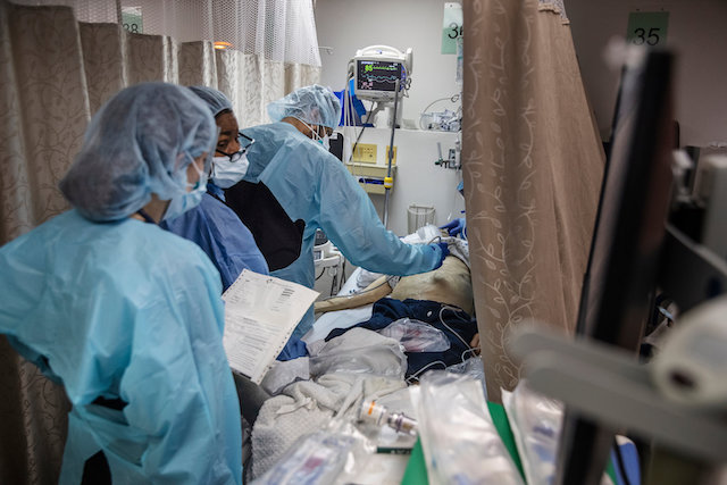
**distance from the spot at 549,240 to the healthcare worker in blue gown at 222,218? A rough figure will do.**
87 centimeters

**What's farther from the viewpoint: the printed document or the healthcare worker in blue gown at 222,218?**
the healthcare worker in blue gown

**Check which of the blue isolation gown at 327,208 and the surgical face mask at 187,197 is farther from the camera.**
the blue isolation gown

